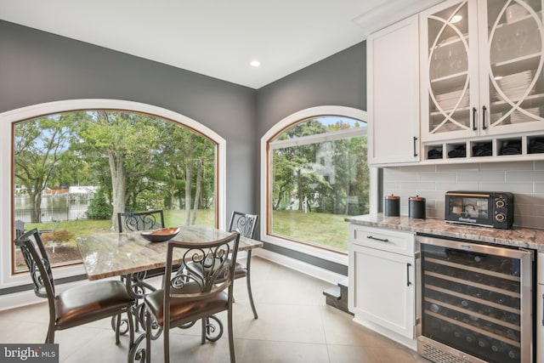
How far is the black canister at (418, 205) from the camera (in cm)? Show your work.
Endpoints: (417, 195), (417, 218)
Real size: about 21.5 cm
Size in pixels = 218 - 195 = 23 px
Focal length: about 260 px
Depth = focal length * real size / size in pixels = 260 * 21.5 / 23 = 243.0 cm
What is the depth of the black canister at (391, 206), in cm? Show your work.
Endpoints: (392, 194), (392, 216)
Real size: about 22.1 cm
Size in pixels = 216 - 194 = 22 px
Depth = focal length * real size / size in pixels = 260 * 22.1 / 22 = 261.2 cm
